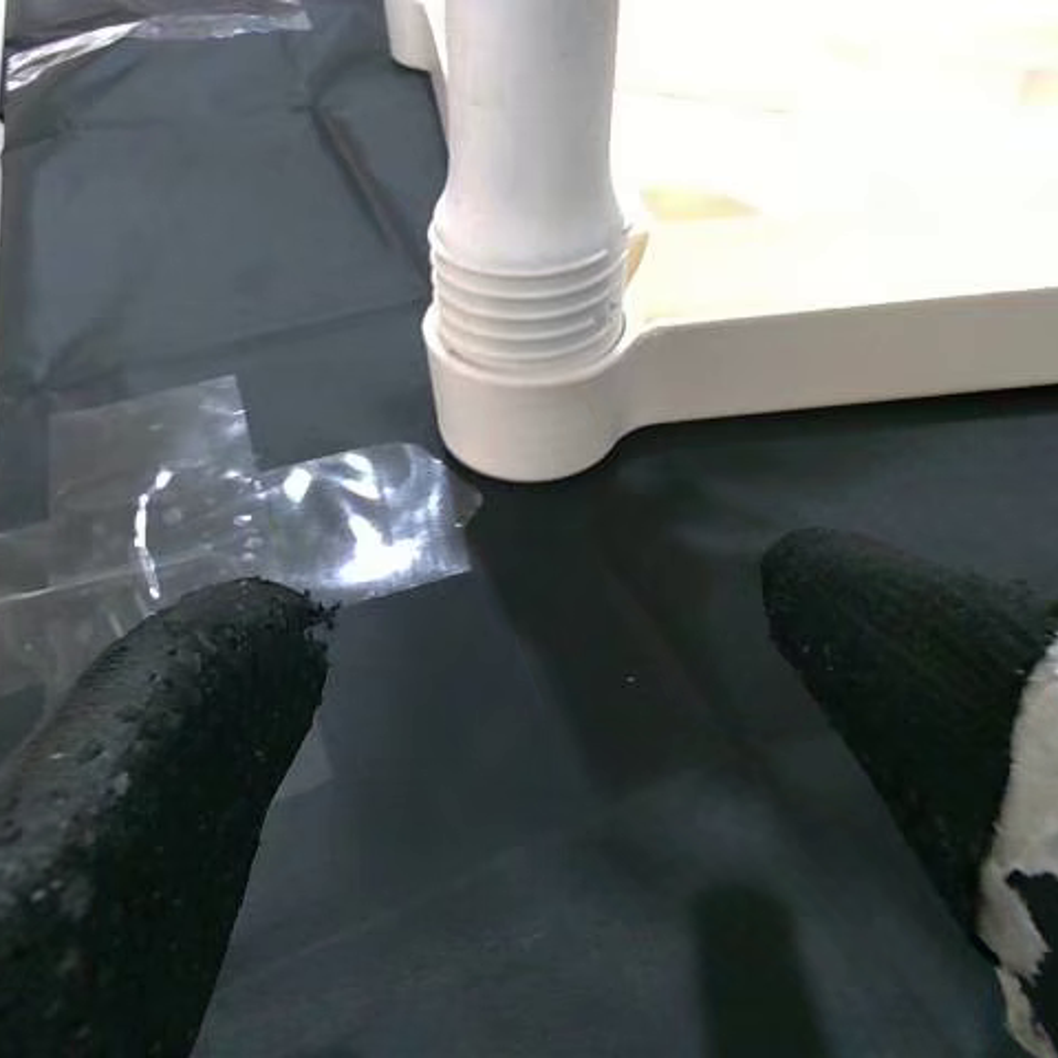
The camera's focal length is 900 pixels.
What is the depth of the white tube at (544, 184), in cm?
18.2
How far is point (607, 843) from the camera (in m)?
0.163
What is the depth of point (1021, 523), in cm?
21.3
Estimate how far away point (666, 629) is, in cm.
19.6
